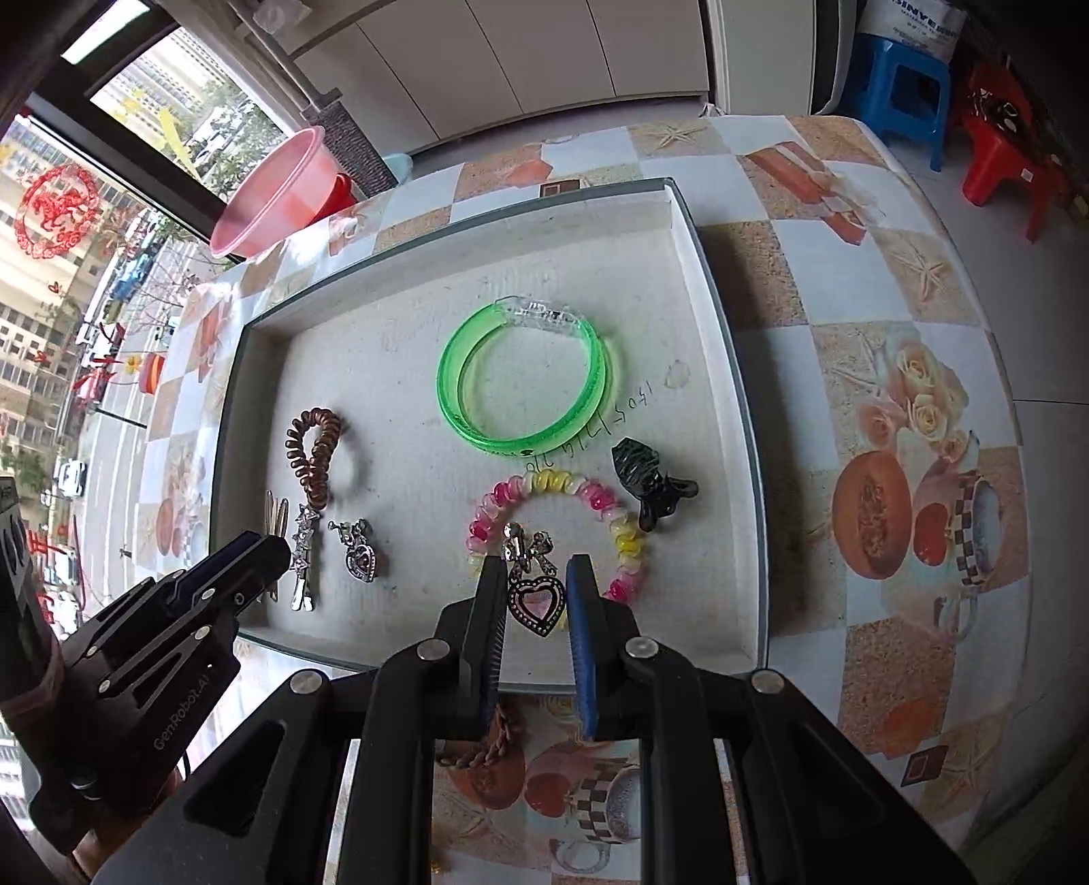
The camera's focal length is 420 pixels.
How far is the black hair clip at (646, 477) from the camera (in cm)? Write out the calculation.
Actual size ≈ 3.5 cm
Opposite edges: (619, 443), (674, 512)
Apparent size = √((674 - 619)² + (512 - 443)²) = 88 px
Distance = focal length × actual size / apparent size = 420 × 3.5 / 88 = 16.7 cm
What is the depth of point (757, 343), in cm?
16.3
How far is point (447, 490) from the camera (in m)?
0.191
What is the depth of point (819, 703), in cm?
12.3
